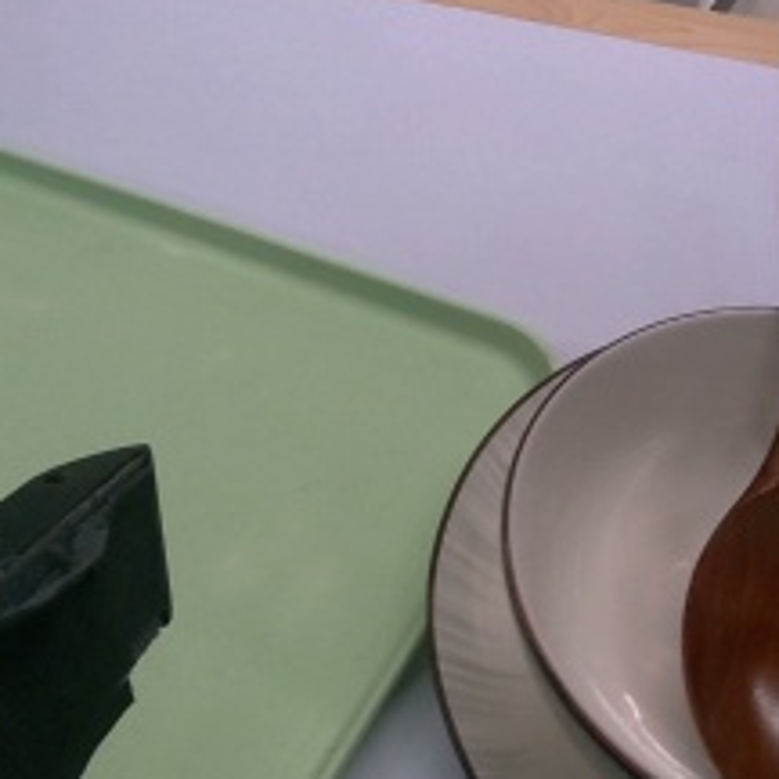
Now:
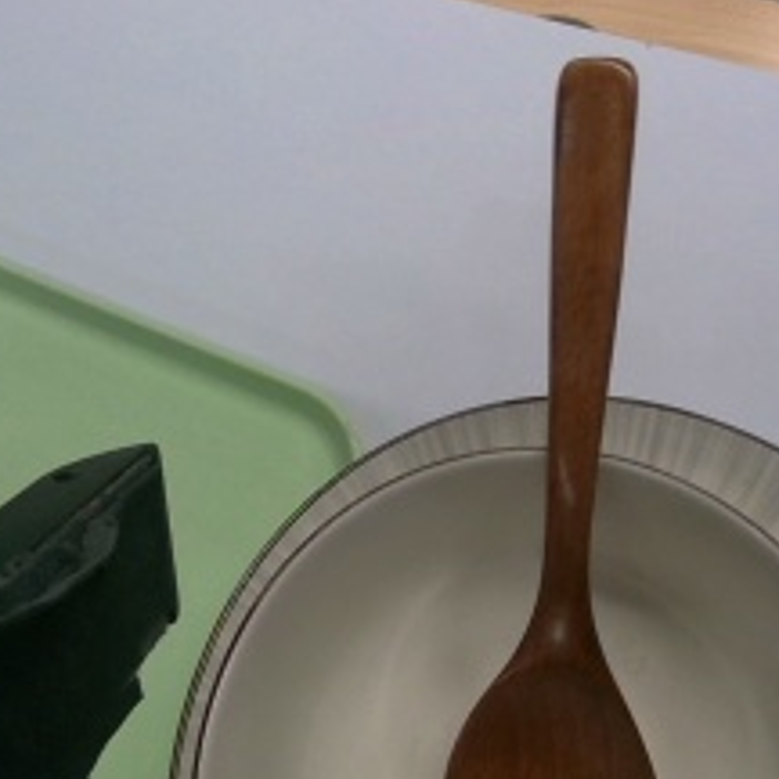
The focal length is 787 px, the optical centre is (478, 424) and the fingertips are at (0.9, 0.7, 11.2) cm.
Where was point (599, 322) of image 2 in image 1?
out of view
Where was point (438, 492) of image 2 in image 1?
[682, 340]
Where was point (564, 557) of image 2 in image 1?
out of view
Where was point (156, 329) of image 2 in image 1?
[364, 274]
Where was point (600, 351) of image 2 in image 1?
out of view
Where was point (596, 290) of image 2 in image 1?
out of view
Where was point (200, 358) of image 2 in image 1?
[403, 298]
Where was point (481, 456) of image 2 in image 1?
[723, 308]
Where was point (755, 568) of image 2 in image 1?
out of view
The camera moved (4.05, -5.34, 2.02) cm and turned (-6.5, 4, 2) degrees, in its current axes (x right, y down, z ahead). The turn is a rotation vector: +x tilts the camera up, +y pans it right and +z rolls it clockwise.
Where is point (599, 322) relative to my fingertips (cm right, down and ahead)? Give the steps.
Same point in image 1: out of view, so can't triangulate
Depth ~ 14.9 cm
Right of the camera = (x - centre x) * depth / focal length = (599 - 478) * 14.9 / 787 = 2.3 cm
Down from the camera = (y - centre y) * depth / focal length = (322 - 424) * 14.9 / 787 = -1.9 cm
From the fingertips = (right, down, depth) - fingertips = (2.3, -1.9, 14.9) - (0.9, 0.7, 11.2) = (1.4, -2.6, 3.7) cm
Between the fingers? no
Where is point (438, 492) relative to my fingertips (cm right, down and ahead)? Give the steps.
Same point in image 1: (682, 340)
Lens distortion: small
Without the rotation = (682, 340) rotated by (6.5, -4, -2) degrees = (623, 244)
Shift in y = 244 - 492 = -248 px
Pixels from centre = 244 - 424 = -180 px
Depth = (focal length * move down - pixels from centre * move ahead) / shift = (787 * (-5.34) - (-180) * 2.02) / (-248) = (-4202.58 - (-363.6)) / (-248) = -3838.98 / (-248) = 15.5 cm
Right of the camera = (x - centre x) * depth / focal length = (438 - 478) * 15.5 / 787 = -0.8 cm
Down from the camera = (y - centre y) * depth / focal length = (492 - 424) * 15.5 / 787 = 1.3 cm
From the fingertips = (right, down, depth) - fingertips = (-0.8, 1.3, 15.5) - (0.9, 0.7, 11.2) = (-1.7, 0.6, 4.3) cm
Between the fingers? no
